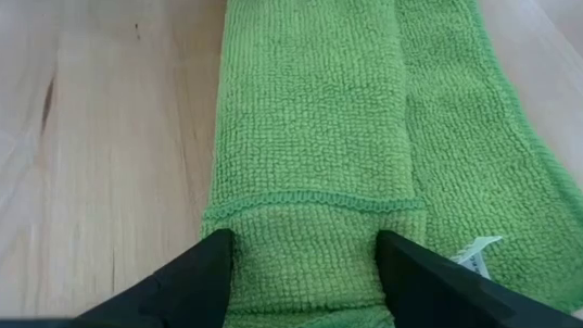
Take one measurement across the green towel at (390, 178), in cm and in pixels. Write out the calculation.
Real span ≈ 12.5 cm
Opposite edges: (213, 178), (569, 178)
Apparent span = 569 - 213 = 356 px
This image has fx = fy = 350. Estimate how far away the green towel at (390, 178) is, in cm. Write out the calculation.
Depth = focal length × real span / apparent span = 350 × 12.5 / 356 = 12.3 cm
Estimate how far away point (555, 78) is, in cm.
14.7
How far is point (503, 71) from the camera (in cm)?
14.7
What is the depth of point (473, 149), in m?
0.13
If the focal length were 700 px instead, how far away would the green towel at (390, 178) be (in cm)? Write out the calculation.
Depth = focal length × real span / apparent span = 700 × 12.5 / 356 = 24.6 cm
